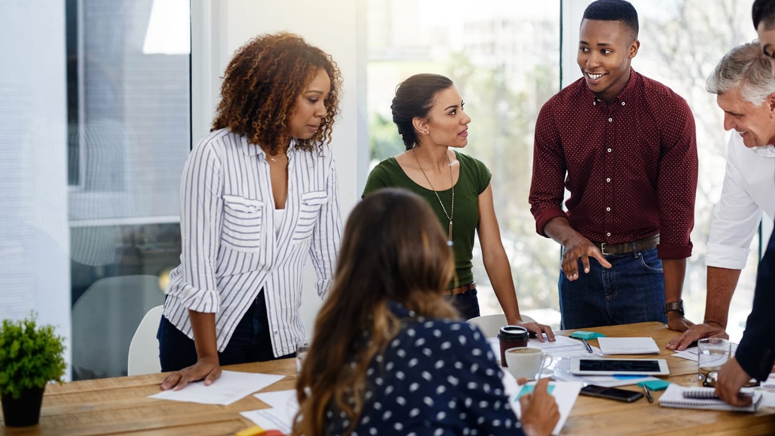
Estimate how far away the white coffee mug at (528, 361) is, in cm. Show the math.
Opposite edges: (506, 362), (551, 362)
Actual span parallel to the image plane ≈ 10.5 cm
Span in pixels = 551 - 506 = 45 px
Focal length ≈ 900 px
Distance = focal length · actual span / span in pixels = 900 · 10.5 / 45 = 210.0 cm
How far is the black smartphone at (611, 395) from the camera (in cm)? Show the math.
Opposite edges: (581, 388), (641, 398)
Actual span parallel to the image plane ≈ 13.9 cm
Span in pixels = √((641 - 581)² + (398 - 388)²) = 61 px
Distance = focal length · actual span / span in pixels = 900 · 13.9 / 61 = 205.1 cm
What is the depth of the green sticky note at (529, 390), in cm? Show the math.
Opposite edges: (517, 394), (556, 386)
Actual span parallel to the image plane ≈ 9.0 cm
Span in pixels = √((556 - 517)² + (394 - 386)²) = 40 px
Distance = focal length · actual span / span in pixels = 900 · 9.0 / 40 = 202.5 cm
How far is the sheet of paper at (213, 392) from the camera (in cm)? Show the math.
Opposite edges: (149, 396), (284, 375)
Actual span parallel to the image plane ≈ 31.8 cm
Span in pixels = √((284 - 149)² + (396 - 375)²) = 137 px
Distance = focal length · actual span / span in pixels = 900 · 31.8 / 137 = 208.9 cm
